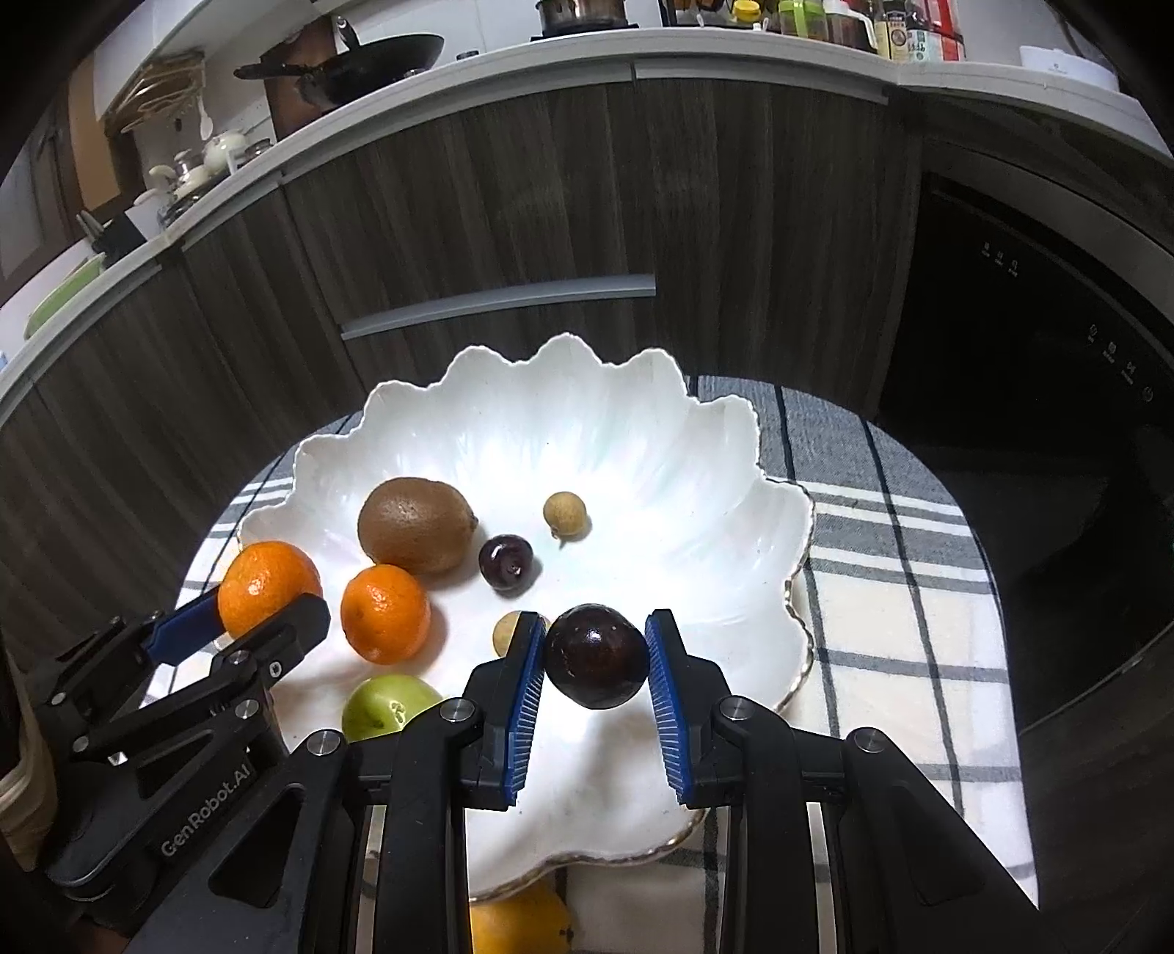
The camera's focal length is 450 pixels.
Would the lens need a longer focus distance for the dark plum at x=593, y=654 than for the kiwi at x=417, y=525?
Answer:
No.
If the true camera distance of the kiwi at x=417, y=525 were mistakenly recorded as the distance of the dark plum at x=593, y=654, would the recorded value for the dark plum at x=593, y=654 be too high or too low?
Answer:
Too high.
